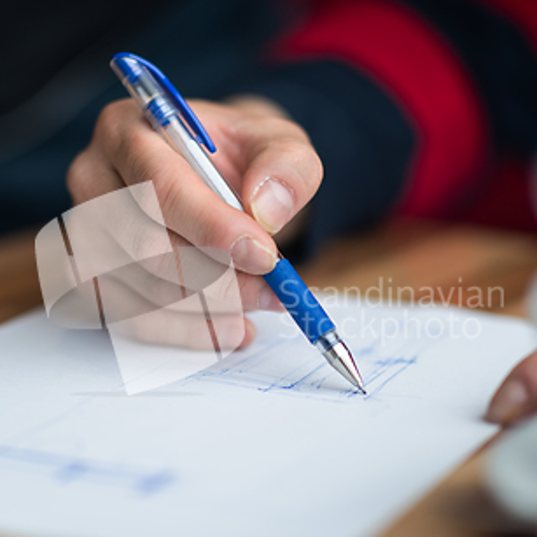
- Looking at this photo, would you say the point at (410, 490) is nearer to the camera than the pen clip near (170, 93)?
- yes
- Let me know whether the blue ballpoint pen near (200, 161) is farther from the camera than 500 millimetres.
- no
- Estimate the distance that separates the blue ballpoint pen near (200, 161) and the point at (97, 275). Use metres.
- 0.056 metres
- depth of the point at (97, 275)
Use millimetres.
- 379 millimetres
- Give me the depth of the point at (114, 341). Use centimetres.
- 37.1 centimetres
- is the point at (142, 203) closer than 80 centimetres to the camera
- yes
